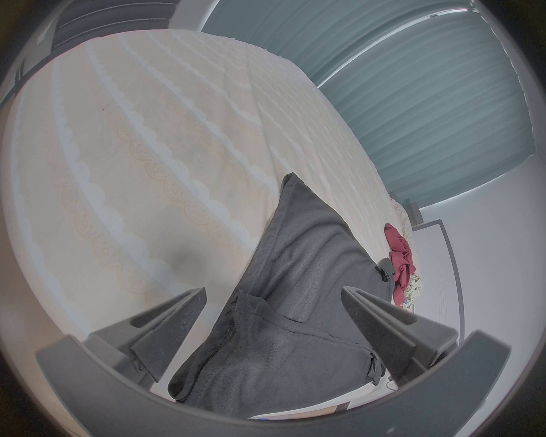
Prompt: Pick the nearer of point (205, 113) and point (390, 254).
Response: Point (205, 113).

Prompt: how far is it point (285, 210) to point (250, 281)
Response: 9.9 cm.

Prompt: How far is point (285, 210) from me, looking through this camera?
Response: 19.3 cm.

Prompt: Nearer to camera: point (328, 261), or point (250, 281)?
Response: Point (250, 281).

